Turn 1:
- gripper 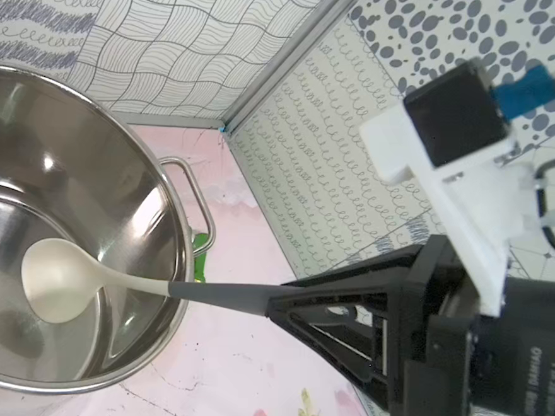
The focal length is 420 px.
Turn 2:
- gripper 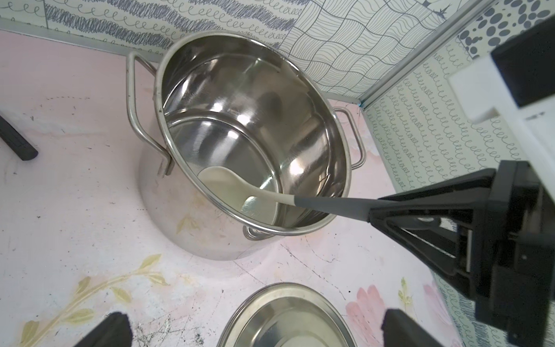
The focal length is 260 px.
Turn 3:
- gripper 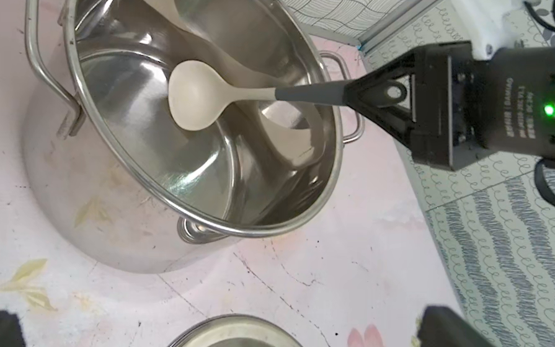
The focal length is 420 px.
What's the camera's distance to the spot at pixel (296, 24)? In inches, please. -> 16.7 inches
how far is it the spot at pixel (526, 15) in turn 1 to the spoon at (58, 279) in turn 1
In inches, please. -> 25.5 inches
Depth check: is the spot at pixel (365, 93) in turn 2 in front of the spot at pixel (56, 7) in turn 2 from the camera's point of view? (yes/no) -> no
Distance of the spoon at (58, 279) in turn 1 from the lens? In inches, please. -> 13.9 inches
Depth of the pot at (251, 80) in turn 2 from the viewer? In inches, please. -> 16.8 inches
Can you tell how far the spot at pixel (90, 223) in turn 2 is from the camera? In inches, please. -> 12.3 inches
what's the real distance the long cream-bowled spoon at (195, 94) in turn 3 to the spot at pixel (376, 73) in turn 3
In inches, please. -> 9.8 inches
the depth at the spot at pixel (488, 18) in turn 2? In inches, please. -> 25.6 inches
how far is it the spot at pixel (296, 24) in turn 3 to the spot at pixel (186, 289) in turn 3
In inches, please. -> 10.9 inches
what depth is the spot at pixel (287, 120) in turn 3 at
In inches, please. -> 18.2 inches
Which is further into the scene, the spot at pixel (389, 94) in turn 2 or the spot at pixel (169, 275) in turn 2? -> the spot at pixel (389, 94) in turn 2
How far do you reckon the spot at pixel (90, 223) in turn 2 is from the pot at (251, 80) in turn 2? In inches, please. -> 11.7 inches
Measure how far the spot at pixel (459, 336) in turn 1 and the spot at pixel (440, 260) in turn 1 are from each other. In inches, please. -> 2.1 inches
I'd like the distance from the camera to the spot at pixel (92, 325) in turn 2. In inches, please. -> 10.8 inches
